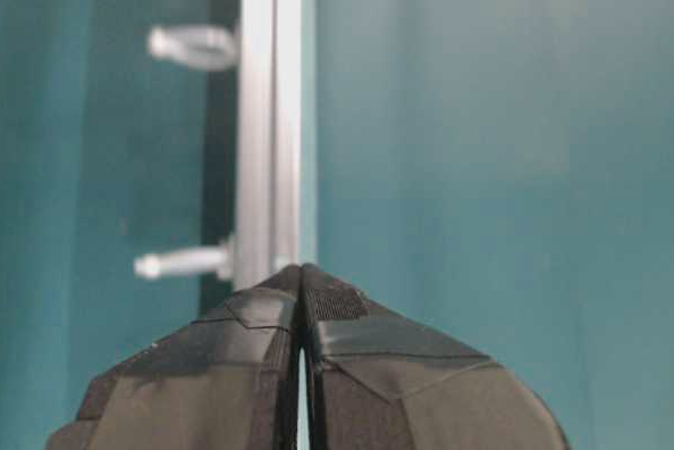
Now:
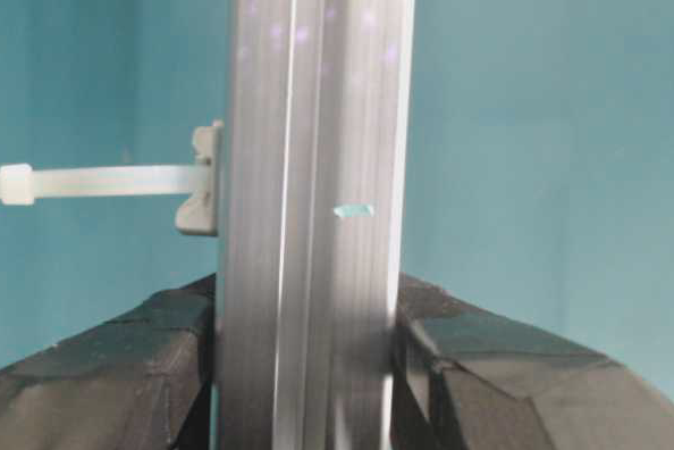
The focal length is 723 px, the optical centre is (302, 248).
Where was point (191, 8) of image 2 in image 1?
[165, 100]
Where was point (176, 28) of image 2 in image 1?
[150, 118]
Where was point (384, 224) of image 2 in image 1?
moved
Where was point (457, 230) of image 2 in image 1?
[443, 308]
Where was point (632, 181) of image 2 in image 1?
[617, 252]
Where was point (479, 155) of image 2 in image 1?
[458, 231]
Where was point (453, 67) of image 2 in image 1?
[423, 147]
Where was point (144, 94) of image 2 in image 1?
[116, 179]
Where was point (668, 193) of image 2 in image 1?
[656, 264]
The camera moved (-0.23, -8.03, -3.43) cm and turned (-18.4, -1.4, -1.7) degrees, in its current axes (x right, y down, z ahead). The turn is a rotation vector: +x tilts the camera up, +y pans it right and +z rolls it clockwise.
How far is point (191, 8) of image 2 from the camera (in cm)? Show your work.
Match in image 1: (165, 100)
Lens distortion: small
Corrected for the turn = (165, 100) rotated by (18.4, 1.4, 1.7) degrees = (175, -172)
Shift in y = -172 - 8 = -180 px
Pixels from centre = -172 - 248 = -420 px
Depth = (focal length * move down - pixels from centre * move ahead) / shift = (723 * (-8.03) - (-420) * (-3.43)) / (-180) = (-5805.69 - 1440.6) / (-180) = -7246.29 / (-180) = 40.3 cm
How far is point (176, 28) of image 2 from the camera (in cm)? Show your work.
Match in image 1: (150, 118)
Lens distortion: small
Corrected for the turn = (150, 118) rotated by (18.4, 1.4, 1.7) degrees = (159, -150)
Shift in y = -150 - 28 = -178 px
Pixels from centre = -150 - 248 = -398 px
Depth = (focal length * move down - pixels from centre * move ahead) / shift = (723 * (-8.03) - (-398) * (-3.43)) / (-178) = (-5805.69 - 1365.14) / (-178) = -7170.83 / (-178) = 40.3 cm
